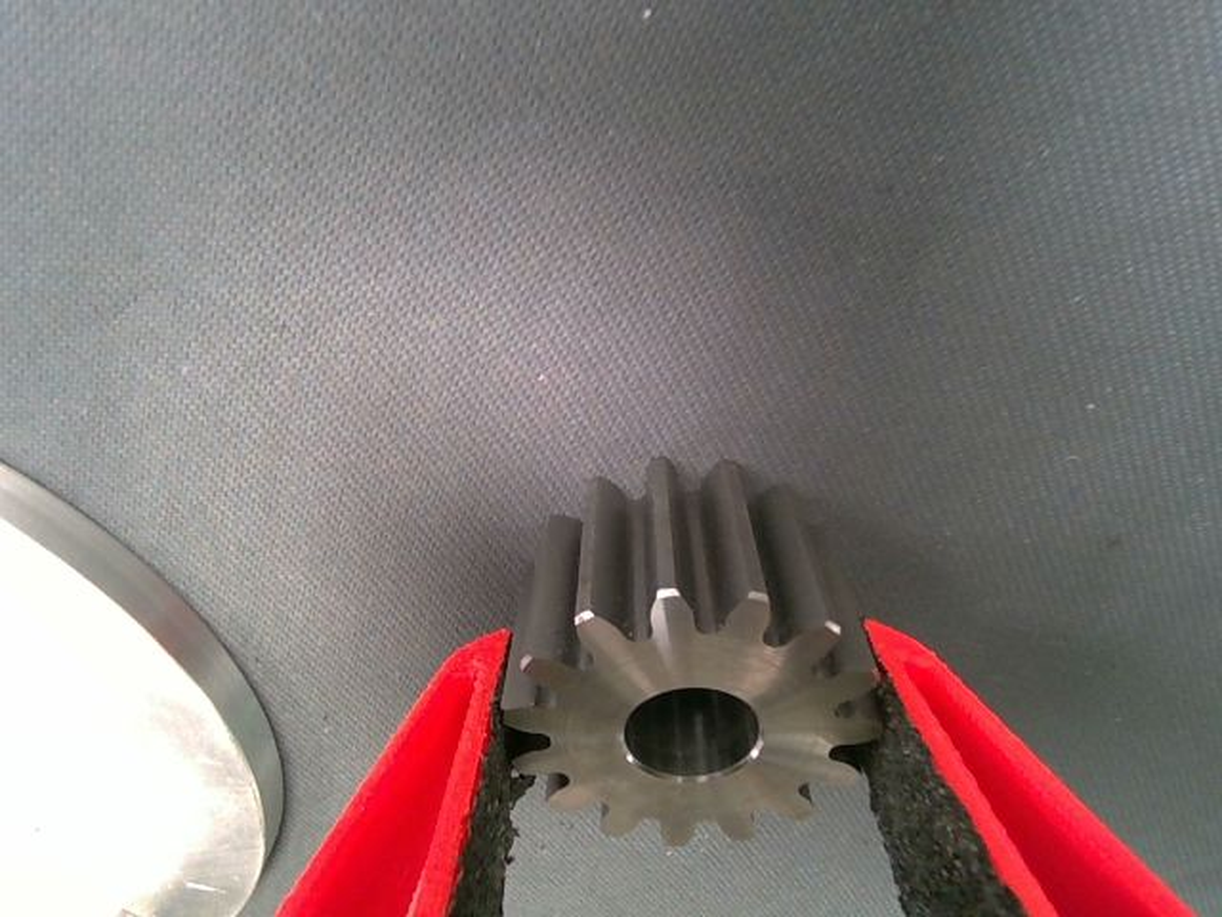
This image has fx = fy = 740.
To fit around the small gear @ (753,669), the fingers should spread 4.0 centimeters.
